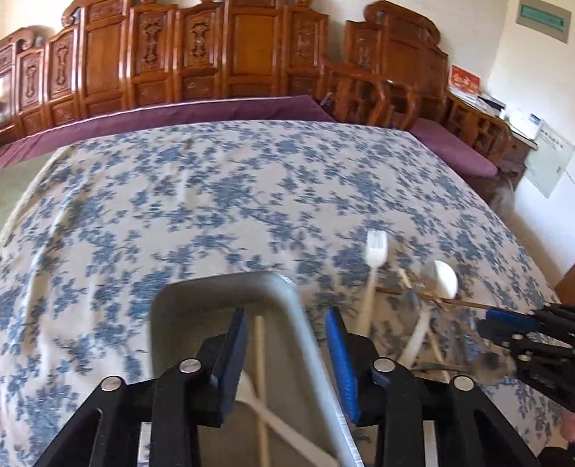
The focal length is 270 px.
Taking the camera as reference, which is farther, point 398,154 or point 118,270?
point 398,154

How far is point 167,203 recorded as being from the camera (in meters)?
0.363

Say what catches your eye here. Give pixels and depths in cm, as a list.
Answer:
- white spoon (295, 440): 16.7 cm
- pale chopstick (261, 388): 20.3 cm
- grey metal tray (289, 296): 23.3 cm
- white fork (374, 256): 32.5 cm
- tablecloth (223, 195): 38.9 cm

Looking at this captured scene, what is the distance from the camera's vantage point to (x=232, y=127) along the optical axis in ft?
1.892

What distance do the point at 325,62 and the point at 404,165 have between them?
2.777 feet

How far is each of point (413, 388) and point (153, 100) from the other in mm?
1332

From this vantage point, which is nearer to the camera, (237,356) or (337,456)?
(237,356)

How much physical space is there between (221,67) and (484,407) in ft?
4.317

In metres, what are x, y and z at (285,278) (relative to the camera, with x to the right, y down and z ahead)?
(-0.002, 0.038, 0.227)

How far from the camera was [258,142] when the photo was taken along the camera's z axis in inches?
20.86

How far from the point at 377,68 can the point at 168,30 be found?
1.051 metres

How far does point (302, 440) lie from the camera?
0.167 meters

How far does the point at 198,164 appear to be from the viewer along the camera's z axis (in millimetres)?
448

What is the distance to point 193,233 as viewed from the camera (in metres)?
0.327

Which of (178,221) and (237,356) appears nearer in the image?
(237,356)

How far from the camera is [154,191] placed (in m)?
0.378

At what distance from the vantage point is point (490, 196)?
3.657ft

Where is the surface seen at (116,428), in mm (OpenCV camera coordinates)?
(-46, 51, 47)
